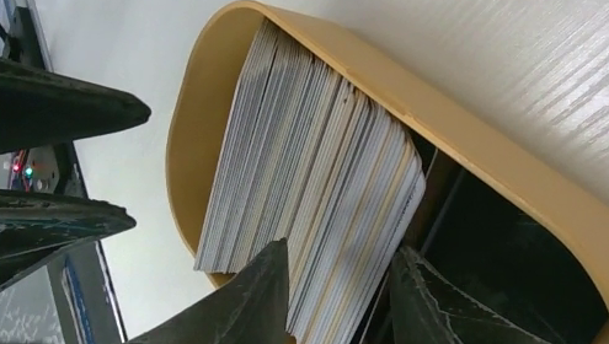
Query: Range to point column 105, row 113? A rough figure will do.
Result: Relative to the camera, point column 105, row 113 sits at a depth of 193 millimeters.
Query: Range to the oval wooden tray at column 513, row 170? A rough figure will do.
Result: Relative to the camera, the oval wooden tray at column 513, row 170 sits at a depth of 128 millimeters.
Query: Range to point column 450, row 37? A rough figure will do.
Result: Relative to the camera, point column 450, row 37 sits at a depth of 174 millimeters.
